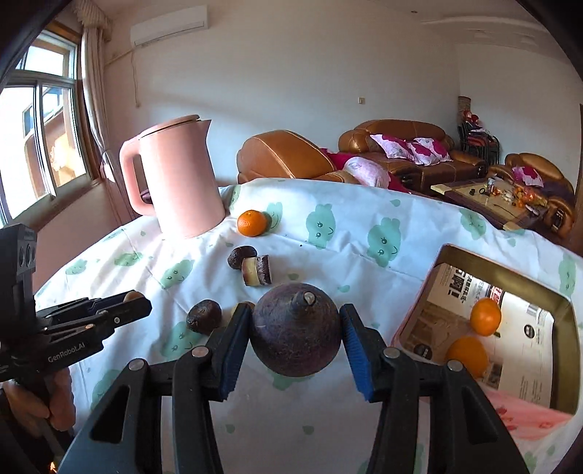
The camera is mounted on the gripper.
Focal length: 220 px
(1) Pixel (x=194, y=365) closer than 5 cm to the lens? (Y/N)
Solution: N
